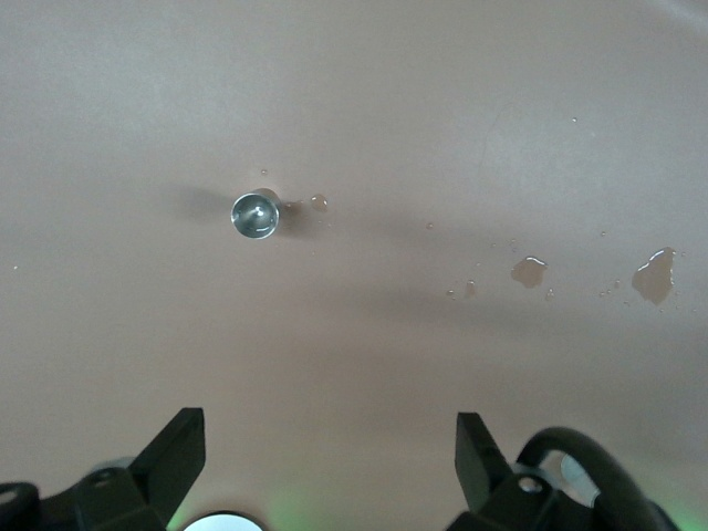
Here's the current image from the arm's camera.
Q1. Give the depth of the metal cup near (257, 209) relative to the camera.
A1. Estimated at 45.0 centimeters.

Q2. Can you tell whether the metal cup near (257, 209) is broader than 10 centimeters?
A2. no

